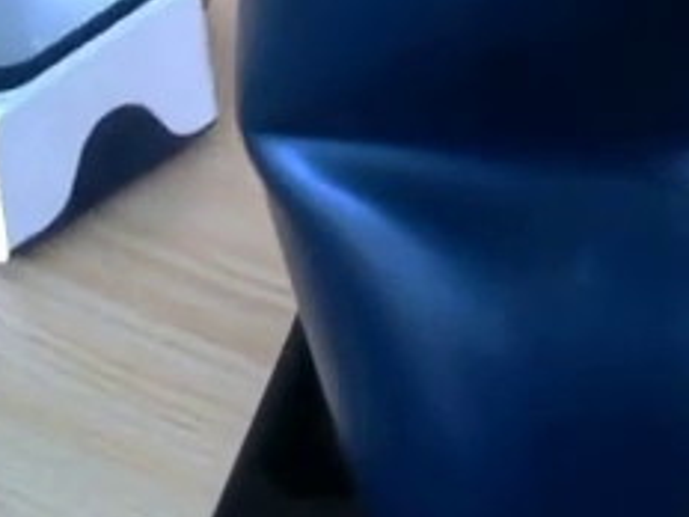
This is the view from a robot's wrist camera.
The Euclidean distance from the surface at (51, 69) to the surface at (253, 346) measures 10.9 centimeters.
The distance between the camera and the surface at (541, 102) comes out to 4.6 centimeters.
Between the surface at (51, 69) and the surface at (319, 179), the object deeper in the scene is the surface at (51, 69).
